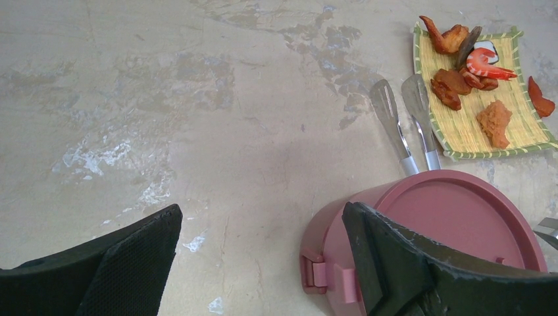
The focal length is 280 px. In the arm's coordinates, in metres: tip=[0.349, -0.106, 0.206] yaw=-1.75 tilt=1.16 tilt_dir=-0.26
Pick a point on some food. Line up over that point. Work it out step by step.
Food: at (495, 116)
Spot straight below the gripper: (243, 231)
Offset right in the image ≈ 0.357 m
Offset up in the image ≈ 0.163 m
Image right, in the arm's axes = (cos(yaw), sin(yaw)) = (cos(-1.75), sin(-1.75)) = (-0.178, -0.984)
Image up, in the arm's axes = (-sin(yaw), cos(yaw)) = (0.984, -0.178)
Move = offset right * image right + offset up * image up = 0.357 * (-0.178, -0.984) + 0.163 * (0.984, -0.178) = (0.097, -0.380) m
Target = tip + move = (0.349, -0.106) + (0.097, -0.380) = (0.446, -0.486) m
Distance to move = sqrt(0.097^2 + (-0.380)^2) = 0.392 m
Lined up to begin with (within 0.02 m)? 0.392 >= 0.02, so no
